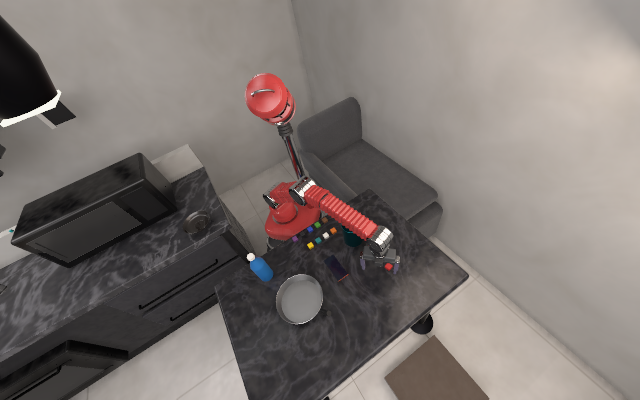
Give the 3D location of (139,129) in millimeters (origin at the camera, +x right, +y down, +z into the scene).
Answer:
(-1638, -640, 2188)

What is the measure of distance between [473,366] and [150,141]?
3.174 metres

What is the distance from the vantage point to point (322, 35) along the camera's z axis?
207.2cm

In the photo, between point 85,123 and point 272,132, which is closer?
point 85,123

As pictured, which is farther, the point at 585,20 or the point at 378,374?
the point at 378,374

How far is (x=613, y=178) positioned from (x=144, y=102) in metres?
2.994

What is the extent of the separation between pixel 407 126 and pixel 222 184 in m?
2.247

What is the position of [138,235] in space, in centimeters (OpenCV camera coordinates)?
(-121.9, 23.8, 161.9)

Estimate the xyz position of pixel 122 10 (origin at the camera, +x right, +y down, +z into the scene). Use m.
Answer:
(-1.400, -1.343, 1.709)

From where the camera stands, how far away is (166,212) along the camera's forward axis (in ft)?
5.404

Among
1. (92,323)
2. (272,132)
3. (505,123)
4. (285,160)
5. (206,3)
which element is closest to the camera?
(505,123)

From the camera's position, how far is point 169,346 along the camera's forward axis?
6.577ft

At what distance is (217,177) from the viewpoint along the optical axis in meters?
2.895

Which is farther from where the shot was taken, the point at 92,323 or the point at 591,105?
the point at 92,323

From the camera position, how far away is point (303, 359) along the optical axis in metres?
0.983

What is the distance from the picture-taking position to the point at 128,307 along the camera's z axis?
5.154 feet

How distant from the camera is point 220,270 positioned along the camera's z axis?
6.007 feet

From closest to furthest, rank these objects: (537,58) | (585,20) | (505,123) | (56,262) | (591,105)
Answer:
1. (585,20)
2. (591,105)
3. (537,58)
4. (505,123)
5. (56,262)

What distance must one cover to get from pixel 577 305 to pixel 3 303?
335.0cm

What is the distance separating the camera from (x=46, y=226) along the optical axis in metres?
1.325

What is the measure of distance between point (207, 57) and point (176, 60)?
252 mm

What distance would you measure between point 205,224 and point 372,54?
161.8 cm

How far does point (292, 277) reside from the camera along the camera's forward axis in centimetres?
117.0
